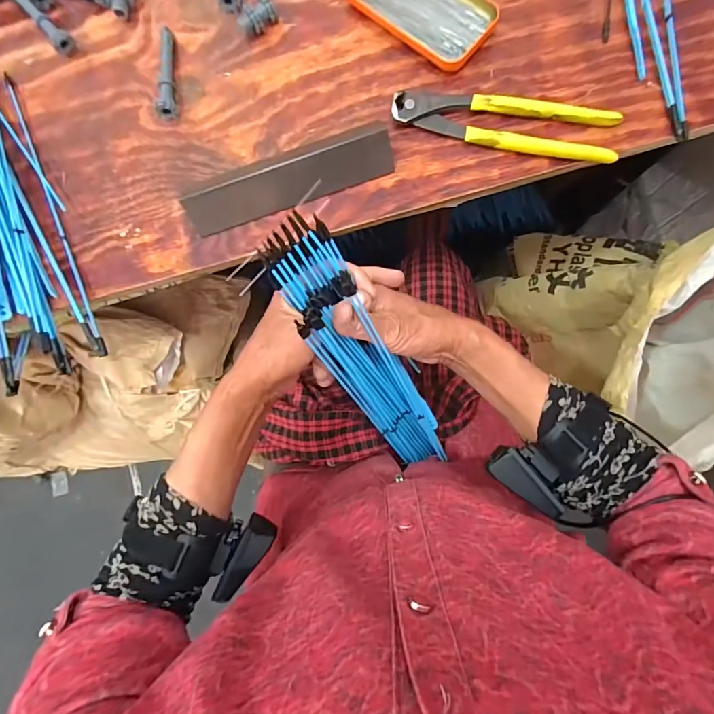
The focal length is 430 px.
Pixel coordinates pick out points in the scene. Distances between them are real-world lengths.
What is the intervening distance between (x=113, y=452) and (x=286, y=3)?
2.974 ft

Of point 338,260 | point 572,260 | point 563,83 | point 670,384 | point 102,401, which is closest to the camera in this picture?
point 338,260

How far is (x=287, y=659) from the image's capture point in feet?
0.731

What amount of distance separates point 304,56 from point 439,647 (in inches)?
19.18

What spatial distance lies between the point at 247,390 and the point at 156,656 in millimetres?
174

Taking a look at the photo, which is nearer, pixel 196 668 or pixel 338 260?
pixel 196 668

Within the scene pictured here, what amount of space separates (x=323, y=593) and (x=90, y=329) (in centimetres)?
32.0

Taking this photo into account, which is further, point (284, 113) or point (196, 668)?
point (284, 113)

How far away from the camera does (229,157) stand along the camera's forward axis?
41.3 cm

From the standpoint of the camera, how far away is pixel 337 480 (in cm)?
51.3

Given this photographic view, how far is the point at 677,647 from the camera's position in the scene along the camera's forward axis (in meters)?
0.200

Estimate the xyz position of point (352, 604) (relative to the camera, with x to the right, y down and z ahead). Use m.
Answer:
(-0.001, 0.133, 0.240)

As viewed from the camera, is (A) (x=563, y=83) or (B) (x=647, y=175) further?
(B) (x=647, y=175)

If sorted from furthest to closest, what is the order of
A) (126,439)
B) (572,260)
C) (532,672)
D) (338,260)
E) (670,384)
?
1. (126,439)
2. (572,260)
3. (670,384)
4. (338,260)
5. (532,672)

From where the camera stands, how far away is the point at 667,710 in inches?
6.46

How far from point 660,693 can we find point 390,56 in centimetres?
49.8

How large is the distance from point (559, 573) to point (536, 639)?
0.055 metres

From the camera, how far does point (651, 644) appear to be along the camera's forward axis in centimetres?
19.2

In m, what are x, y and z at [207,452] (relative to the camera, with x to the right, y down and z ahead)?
(-0.117, 0.075, 0.356)

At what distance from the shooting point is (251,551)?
38.9 centimetres

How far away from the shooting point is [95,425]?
0.926 meters

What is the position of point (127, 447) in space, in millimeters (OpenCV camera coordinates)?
(-483, 189, 968)

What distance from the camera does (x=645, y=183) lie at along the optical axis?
37.16 inches
